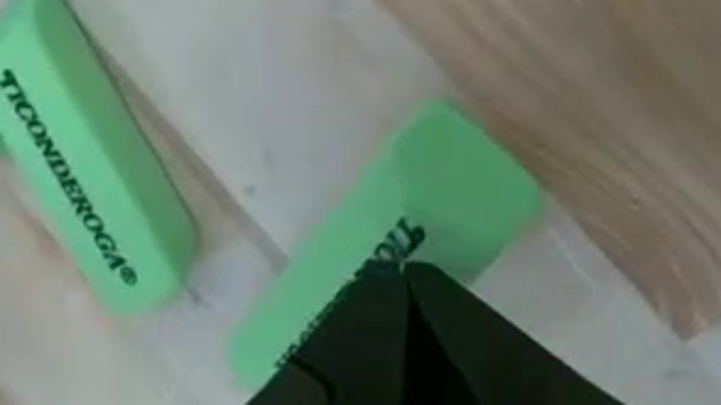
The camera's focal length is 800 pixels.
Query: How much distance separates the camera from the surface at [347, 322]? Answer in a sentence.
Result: Relative to the camera, the surface at [347, 322] sits at a depth of 8.6 cm.
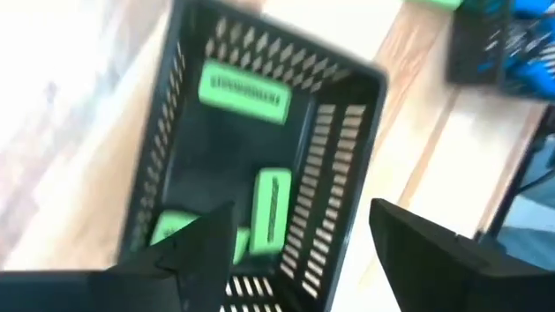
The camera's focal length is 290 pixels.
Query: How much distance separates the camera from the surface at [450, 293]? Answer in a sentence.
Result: Relative to the camera, the surface at [450, 293] sits at a depth of 6.3 cm.
